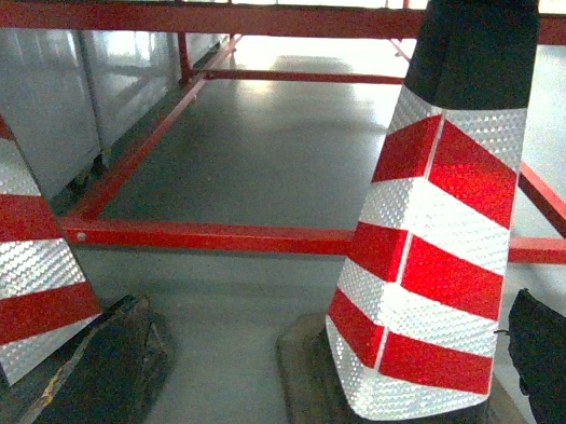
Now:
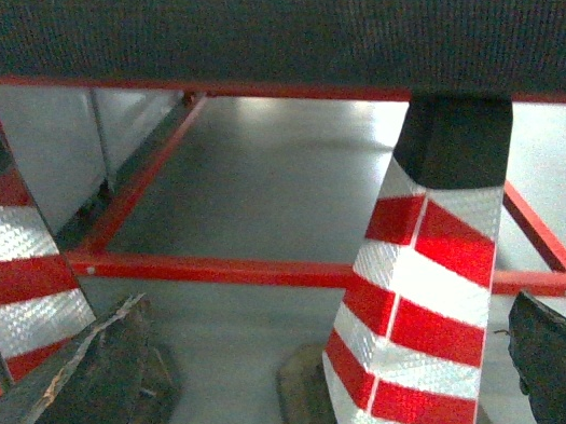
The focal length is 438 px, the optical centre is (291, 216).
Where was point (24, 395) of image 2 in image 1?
on the gripper
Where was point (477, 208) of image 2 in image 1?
[497, 132]
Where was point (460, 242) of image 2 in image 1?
[479, 172]
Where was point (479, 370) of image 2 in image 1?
[496, 324]
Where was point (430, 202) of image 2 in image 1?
[446, 124]
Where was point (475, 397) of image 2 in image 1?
[491, 355]
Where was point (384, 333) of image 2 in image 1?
[394, 279]
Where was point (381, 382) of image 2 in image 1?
[390, 334]
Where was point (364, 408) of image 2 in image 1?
[372, 365]
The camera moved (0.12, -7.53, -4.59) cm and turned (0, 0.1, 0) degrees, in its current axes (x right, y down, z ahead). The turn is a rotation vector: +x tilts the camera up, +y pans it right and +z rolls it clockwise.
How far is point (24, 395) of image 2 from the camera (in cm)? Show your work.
Same point in image 1: it moves with the camera, so can't triangulate
Depth ≈ 6.7 cm
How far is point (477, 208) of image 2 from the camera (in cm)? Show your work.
Same point in image 1: (497, 132)
Lens distortion: small
With the camera's turn undone = (497, 132) rotated by (0, -0.1, 0) degrees = (496, 132)
Parallax in y = 132 − 208 = -76 px
Pixels from centre = 132 − 216 = -84 px
Depth = (focal length × move down − pixels from centre × move ahead) ÷ parallax = (438 × (-7.53) − (-84) × (-4.59)) ÷ (-76) = (-3298.14 − 385.56) ÷ (-76) = -3683.7 ÷ (-76) = 48.5 cm
